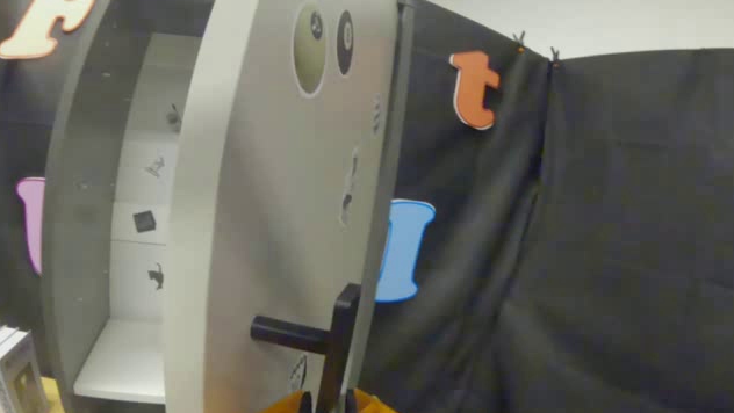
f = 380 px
<question>How do the spot at pixel (450, 146) and the shelves @ (127, 369) compare, which is closer to the camera?</question>
<answer>the shelves @ (127, 369)</answer>
<question>Please report the distance between the lens and the spot at pixel (400, 267). I need it in millimetres.</question>
<answer>roughly 1072 millimeters</answer>
<question>What's the z-distance of the spot at pixel (585, 291) from the camera in millimetres?</question>
<answer>roughly 934 millimeters</answer>
<question>What is the distance between the camera and the spot at pixel (481, 57) in millimetres?</question>
<answer>roughly 1079 millimeters</answer>
<question>Find the depth of the spot at pixel (465, 109). I need it in millimetres.</question>
<answer>roughly 1077 millimeters</answer>
<question>Report the point-to-point distance between the shelves @ (127, 369) and the spot at pixel (585, 291). I need it in millimetres.</question>
<answer>roughly 1096 millimeters</answer>
<question>What is the distance between the camera and the spot at pixel (117, 245) in millimetres?</question>
<answer>roughly 569 millimeters</answer>
